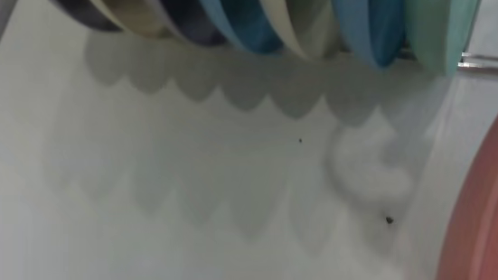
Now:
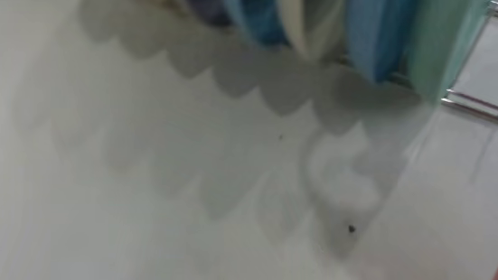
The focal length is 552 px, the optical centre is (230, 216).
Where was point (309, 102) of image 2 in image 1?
[322, 99]
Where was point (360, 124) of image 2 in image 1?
[378, 110]
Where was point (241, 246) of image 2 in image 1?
[281, 258]
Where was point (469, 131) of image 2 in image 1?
[494, 93]
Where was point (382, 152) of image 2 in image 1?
[406, 134]
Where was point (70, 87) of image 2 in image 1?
[91, 135]
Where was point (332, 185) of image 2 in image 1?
[360, 179]
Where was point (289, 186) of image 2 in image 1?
[318, 189]
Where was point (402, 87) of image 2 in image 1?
[414, 62]
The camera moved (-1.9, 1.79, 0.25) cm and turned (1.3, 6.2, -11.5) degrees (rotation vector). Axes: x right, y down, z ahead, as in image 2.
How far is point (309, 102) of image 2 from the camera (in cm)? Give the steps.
Same point in image 1: (322, 99)
Lens distortion: small
With the camera's turn undone = (322, 99) rotated by (-1.3, -6.2, 11.5) degrees = (281, 128)
Disparity in x = 281 - 309 = -28 px
Pixels from centre = 281 - 230 = 51 px
Depth = (focal length * move right - pixels from centre * move ahead) / disparity = (552 * (-1.9) - 51 * 0.25) / (-28) = (-1048.8 - 12.75) / (-28) = -1061.55 / (-28) = 37.9 cm
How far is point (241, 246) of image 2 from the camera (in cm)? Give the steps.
Same point in image 1: (281, 258)
Lens distortion: small
With the camera's turn undone = (281, 258) rotated by (-1.3, -6.2, 11.5) degrees = (211, 274)
Disparity in x = 211 - 241 = -30 px
Pixels from centre = 211 - 230 = -19 px
Depth = (focal length * move right - pixels from centre * move ahead) / disparity = (552 * (-1.9) - (-19) * 0.25) / (-30) = (-1048.8 - (-4.75)) / (-30) = -1044.05 / (-30) = 34.8 cm
